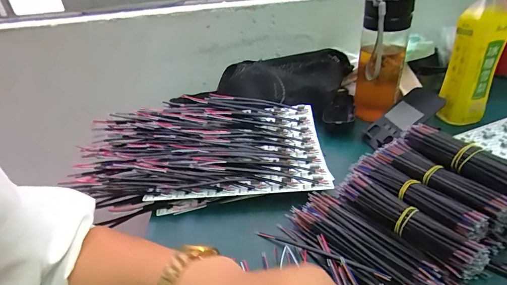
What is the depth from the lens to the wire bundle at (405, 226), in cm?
32.2
